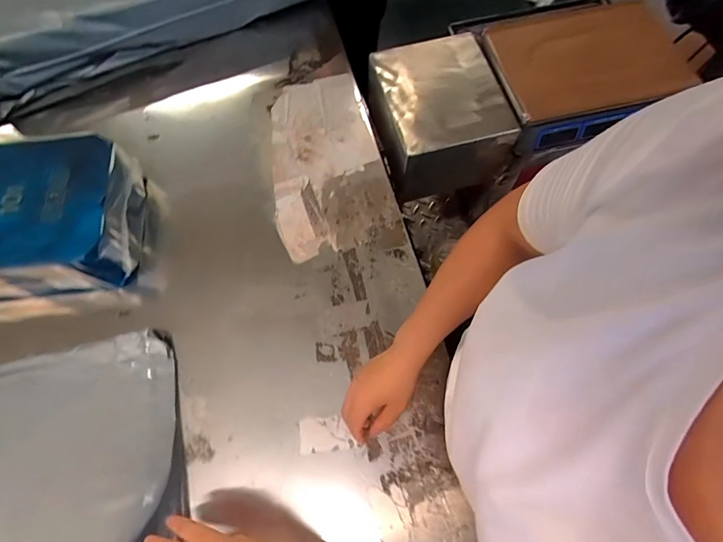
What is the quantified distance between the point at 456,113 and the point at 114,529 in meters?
0.789

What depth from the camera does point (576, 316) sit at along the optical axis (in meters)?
0.253

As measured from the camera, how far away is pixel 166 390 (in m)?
0.600

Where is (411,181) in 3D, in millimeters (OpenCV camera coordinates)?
(88, -159, 737)

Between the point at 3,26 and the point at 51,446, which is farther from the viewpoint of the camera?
the point at 3,26

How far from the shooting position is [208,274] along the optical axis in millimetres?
671

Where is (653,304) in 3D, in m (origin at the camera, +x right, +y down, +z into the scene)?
(0.146, 0.017, 0.212)

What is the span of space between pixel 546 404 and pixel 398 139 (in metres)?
0.559

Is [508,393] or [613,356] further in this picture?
[508,393]

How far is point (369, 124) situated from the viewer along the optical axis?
0.801 metres

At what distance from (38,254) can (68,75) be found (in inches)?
17.09

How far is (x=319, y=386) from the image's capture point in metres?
0.610

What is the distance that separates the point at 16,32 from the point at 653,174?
953 mm

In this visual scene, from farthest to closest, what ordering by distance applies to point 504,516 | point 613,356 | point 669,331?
point 504,516 > point 613,356 > point 669,331

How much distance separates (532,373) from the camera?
0.275 m

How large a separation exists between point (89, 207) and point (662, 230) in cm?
66.9

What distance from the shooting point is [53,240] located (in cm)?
57.4

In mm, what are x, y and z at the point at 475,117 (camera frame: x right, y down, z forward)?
(194, -261, 712)

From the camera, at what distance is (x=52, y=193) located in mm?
600

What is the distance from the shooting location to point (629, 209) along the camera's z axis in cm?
23.3

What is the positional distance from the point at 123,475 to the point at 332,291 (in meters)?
0.382

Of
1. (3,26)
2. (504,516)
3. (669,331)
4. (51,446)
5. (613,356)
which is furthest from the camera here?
(3,26)

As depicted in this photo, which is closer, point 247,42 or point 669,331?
point 669,331
